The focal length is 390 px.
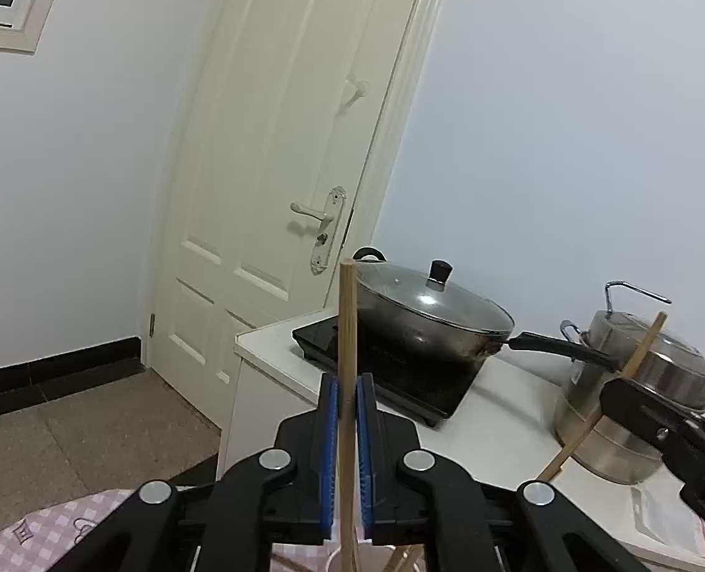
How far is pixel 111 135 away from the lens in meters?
1.170

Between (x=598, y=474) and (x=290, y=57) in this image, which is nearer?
(x=598, y=474)

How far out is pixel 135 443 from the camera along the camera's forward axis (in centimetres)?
117.5

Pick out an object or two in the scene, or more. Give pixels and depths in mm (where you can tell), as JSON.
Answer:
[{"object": "pink checked tablecloth", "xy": [32, 554]}, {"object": "white door", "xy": [294, 166], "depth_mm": 1112}]

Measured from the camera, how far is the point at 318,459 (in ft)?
0.266

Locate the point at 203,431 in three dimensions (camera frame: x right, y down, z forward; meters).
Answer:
(-0.593, 0.582, 1.389)

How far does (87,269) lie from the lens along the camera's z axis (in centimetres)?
129.8

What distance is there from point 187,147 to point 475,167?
42.51 inches

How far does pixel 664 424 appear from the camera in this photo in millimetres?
109

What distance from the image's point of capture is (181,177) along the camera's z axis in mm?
1380

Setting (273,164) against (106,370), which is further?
(106,370)

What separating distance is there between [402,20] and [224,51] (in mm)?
718

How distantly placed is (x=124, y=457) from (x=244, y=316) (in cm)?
68.6

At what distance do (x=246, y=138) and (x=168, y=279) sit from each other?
68.1 cm

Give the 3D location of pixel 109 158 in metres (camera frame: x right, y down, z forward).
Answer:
(-0.921, -0.488, 1.207)

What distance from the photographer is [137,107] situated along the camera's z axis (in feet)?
3.976

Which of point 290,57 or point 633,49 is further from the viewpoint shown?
point 290,57

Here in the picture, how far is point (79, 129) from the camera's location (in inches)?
41.17
